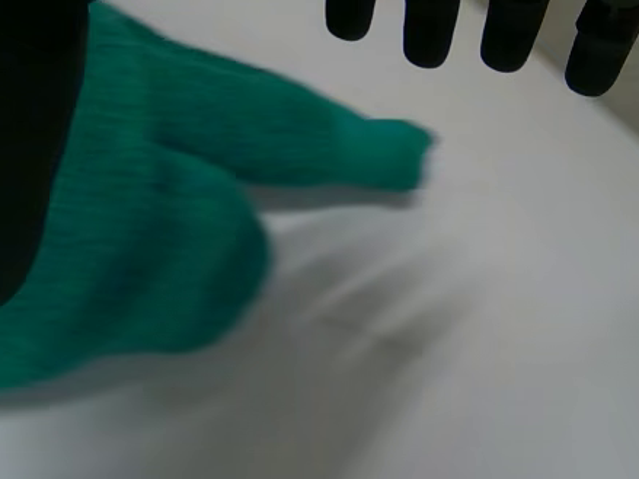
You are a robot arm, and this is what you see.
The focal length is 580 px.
1. How far into the scene is the point at [374, 146], counting from the camera? A rough figure will do.
I'd estimate 30 centimeters.
2. Any idea how far the point at [168, 438] is from the point at [533, 463]? A rough figure will do.
I get 15 centimeters.
3. Find the depth of the point at [348, 165]. A rough figure will do.
Close to 29 centimeters.
4. Compute the depth of the point at [533, 463] in camera coordinates. A rough figure will do.
24 centimeters from the camera.
5. What's the distance from my viewpoint to the point at [287, 334]? A rough figure will do.
About 23 centimeters from the camera.
6. The point at [325, 165] to the point at [374, 146], how far? A rough figure will do.
I'd say 3 centimeters.
7. Give the 3D distance separating the point at [287, 334] and the point at [348, 165]. A rough figure will do.
Just about 10 centimeters.
